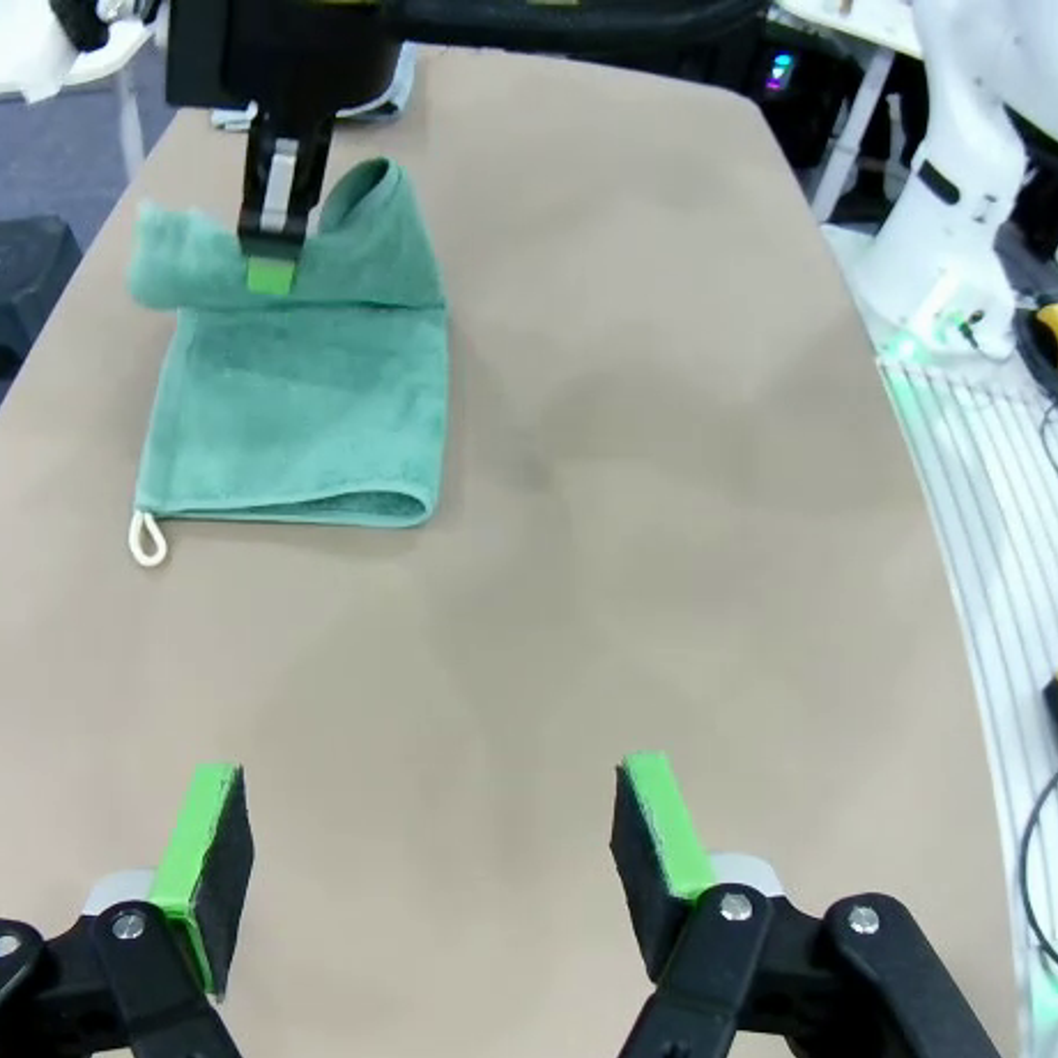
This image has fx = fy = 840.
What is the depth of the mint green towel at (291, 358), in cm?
52.8
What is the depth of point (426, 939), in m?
0.329
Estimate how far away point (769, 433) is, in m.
0.502
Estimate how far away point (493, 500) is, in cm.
45.6
